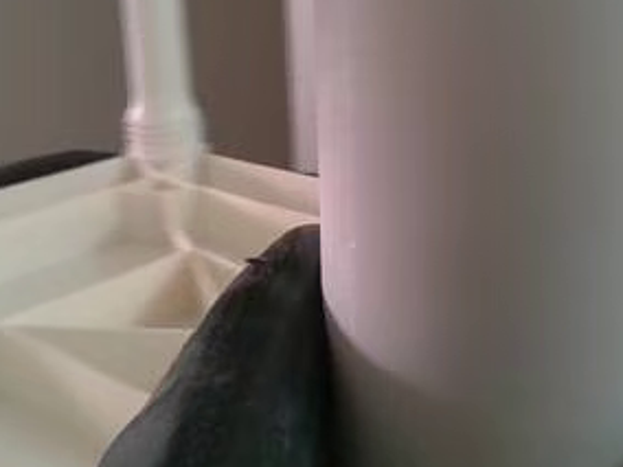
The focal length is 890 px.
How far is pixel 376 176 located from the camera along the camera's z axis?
0.218 feet

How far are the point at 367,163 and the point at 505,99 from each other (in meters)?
0.01

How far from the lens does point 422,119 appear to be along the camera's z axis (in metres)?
0.06

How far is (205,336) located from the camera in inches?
2.93

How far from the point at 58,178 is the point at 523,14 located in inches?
20.63

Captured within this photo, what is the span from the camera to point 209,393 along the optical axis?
6.8cm

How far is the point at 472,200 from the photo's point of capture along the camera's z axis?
0.204ft

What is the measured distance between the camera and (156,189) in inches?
22.27

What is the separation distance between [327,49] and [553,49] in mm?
19

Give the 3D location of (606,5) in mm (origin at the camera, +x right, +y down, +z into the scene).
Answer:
(20, -15, 57)

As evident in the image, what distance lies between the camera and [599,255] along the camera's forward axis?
2.41 inches

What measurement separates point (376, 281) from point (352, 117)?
0.01 metres

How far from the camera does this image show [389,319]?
6.8 centimetres

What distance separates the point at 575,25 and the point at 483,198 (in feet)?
0.04

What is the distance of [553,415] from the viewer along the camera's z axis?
0.07m

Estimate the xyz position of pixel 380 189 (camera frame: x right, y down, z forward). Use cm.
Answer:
(0.5, -0.3, 6.6)

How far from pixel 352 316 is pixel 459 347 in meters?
0.01

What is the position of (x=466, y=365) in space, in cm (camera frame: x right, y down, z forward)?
(1.2, 1.0, 6.5)
